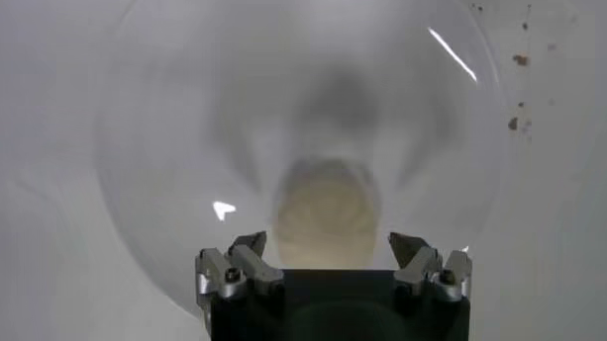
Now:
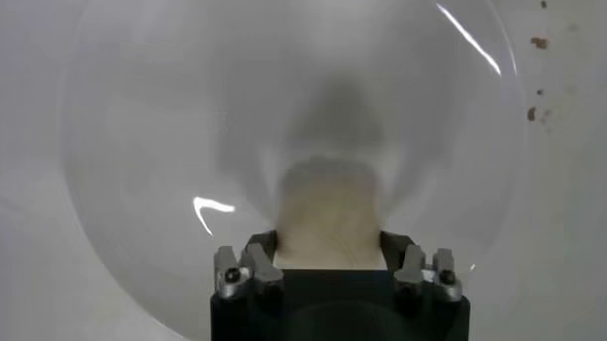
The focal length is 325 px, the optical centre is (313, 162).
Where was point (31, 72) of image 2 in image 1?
[68, 75]
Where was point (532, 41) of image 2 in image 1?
[514, 58]
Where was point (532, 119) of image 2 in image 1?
[514, 128]
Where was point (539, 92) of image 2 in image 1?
[520, 104]
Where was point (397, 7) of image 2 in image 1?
[393, 26]
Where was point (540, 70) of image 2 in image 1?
[521, 85]
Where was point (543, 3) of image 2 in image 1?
[524, 25]
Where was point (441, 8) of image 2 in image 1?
[430, 30]
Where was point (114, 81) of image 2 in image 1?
[141, 84]
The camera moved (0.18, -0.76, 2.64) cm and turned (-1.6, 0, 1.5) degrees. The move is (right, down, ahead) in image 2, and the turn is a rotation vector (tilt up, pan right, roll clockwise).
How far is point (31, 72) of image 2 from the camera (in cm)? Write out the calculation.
In image 1: (68, 75)
Lens distortion: small
Corrected for the turn = (68, 75) rotated by (1.6, 0, -1.5) degrees = (64, 72)
Parallax in x = 64 - 31 = 33 px
Pixels from centre = 64 - 313 = -249 px
Depth = (focal length * move right - pixels from centre * move ahead) / parallax = (325 * 0.18 - (-249) * 2.64) / 33 = (58.5 - (-657.36)) / 33 = 715.86 / 33 = 21.7 cm
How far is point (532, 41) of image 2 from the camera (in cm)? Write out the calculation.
In image 1: (514, 58)
Lens distortion: small
Corrected for the turn = (514, 58) rotated by (1.6, 0, -1.5) degrees = (513, 43)
Parallax in x = 513 - 532 = -19 px
Pixels from centre = 513 - 313 = 200 px
Depth = (focal length * move right - pixels from centre * move ahead) / parallax = (325 * 0.18 - 200 * 2.64) / (-19) = (58.5 - 528) / (-19) = -469.5 / (-19) = 24.7 cm
